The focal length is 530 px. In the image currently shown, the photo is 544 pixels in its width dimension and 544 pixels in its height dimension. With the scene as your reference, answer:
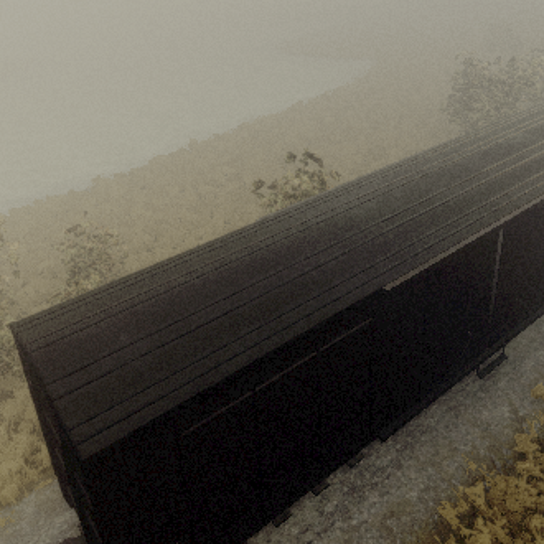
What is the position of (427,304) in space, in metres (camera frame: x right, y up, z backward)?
(2.98, -0.51, -10.87)

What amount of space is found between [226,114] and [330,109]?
853 cm

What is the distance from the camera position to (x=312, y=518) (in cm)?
1155

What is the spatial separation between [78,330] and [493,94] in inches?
956

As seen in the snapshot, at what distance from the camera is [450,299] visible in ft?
37.4

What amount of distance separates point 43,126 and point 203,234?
86.8 feet

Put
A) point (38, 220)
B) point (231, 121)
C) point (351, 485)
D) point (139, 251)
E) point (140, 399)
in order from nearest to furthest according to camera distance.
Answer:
point (140, 399), point (351, 485), point (139, 251), point (38, 220), point (231, 121)

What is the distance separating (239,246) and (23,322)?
4.21 metres

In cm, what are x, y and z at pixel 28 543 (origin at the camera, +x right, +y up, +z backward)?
(-490, -528, -1117)

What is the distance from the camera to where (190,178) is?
27.5 m

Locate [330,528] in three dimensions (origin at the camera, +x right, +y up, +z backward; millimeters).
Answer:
(1062, -4854, -11528)

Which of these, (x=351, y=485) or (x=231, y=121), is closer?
(x=351, y=485)

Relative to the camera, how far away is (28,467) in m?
13.3

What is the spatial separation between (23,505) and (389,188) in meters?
10.8

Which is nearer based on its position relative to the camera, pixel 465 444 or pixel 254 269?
pixel 254 269

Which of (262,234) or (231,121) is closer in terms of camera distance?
(262,234)

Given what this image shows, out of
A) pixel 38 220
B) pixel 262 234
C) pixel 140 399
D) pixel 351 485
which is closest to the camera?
pixel 140 399

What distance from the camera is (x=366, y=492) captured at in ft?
39.8

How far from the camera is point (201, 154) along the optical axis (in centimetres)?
3083

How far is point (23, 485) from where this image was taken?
12.8 metres
